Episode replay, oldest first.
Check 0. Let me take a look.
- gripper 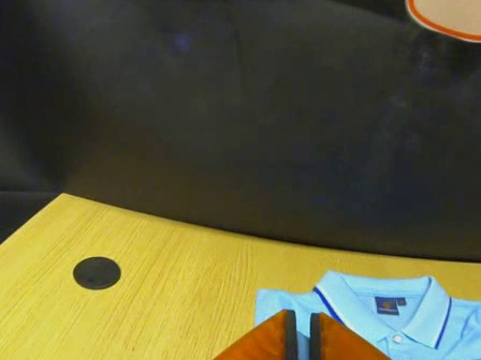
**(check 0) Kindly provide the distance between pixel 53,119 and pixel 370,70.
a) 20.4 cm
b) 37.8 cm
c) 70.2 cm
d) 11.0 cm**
b) 37.8 cm

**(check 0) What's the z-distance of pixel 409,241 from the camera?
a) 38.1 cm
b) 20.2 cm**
a) 38.1 cm

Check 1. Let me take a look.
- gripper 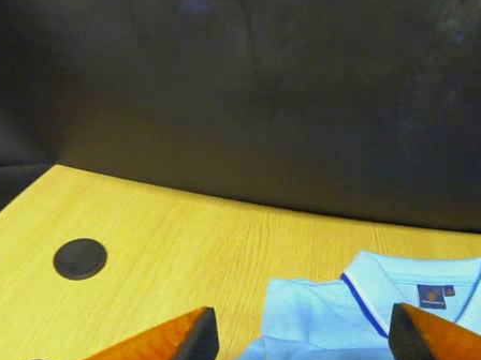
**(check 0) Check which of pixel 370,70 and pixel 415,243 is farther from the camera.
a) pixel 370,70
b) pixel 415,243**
b) pixel 415,243

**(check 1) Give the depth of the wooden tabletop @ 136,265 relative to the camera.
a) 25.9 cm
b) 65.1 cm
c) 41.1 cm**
a) 25.9 cm

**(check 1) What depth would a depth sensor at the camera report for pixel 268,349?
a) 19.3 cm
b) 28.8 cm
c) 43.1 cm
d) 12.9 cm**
a) 19.3 cm

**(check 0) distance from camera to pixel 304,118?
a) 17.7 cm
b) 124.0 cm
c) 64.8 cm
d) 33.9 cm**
d) 33.9 cm

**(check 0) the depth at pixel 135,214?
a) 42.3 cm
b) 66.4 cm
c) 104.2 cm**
a) 42.3 cm

